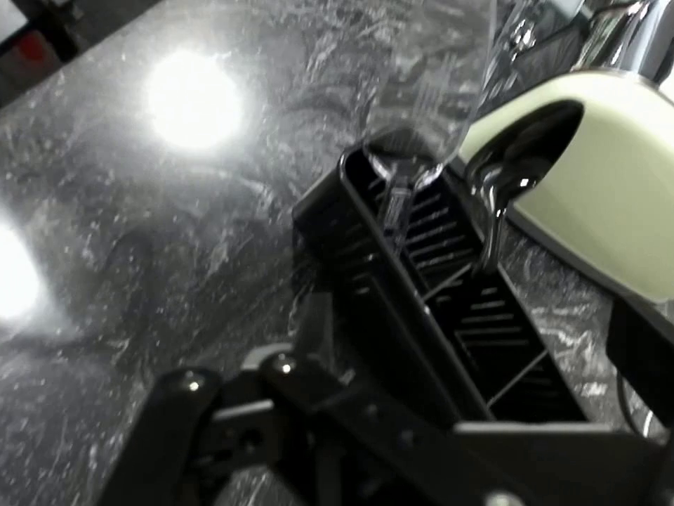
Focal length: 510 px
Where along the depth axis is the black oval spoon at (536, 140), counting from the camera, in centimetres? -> That's 27.4 centimetres.
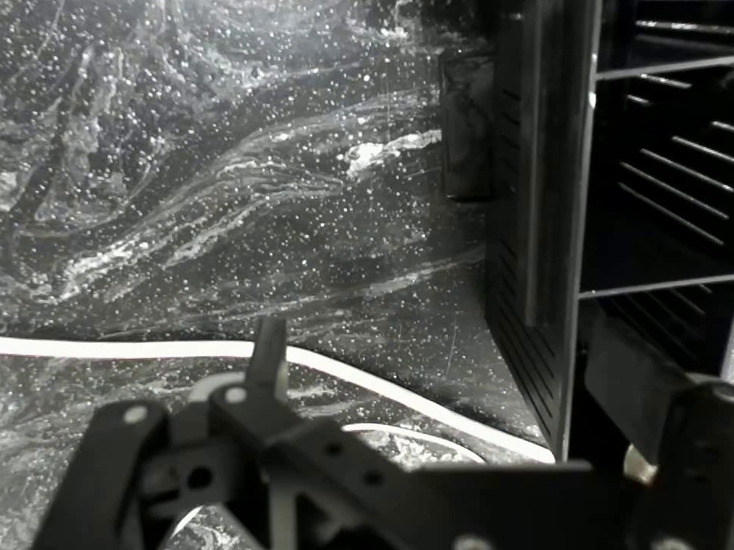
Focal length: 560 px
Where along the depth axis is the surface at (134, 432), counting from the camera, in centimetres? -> That's 9.8 centimetres.
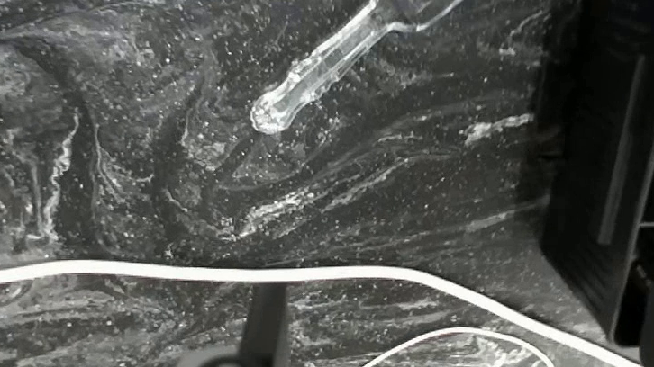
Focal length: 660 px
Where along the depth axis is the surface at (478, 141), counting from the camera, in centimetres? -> That's 47.8 centimetres.
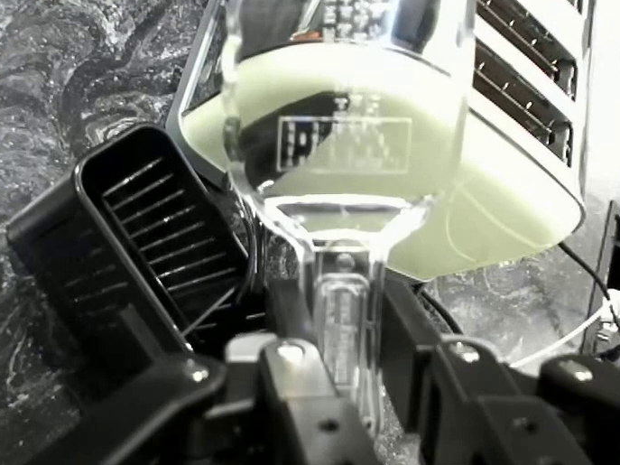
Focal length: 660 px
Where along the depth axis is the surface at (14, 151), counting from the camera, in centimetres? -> That's 38.3 centimetres.
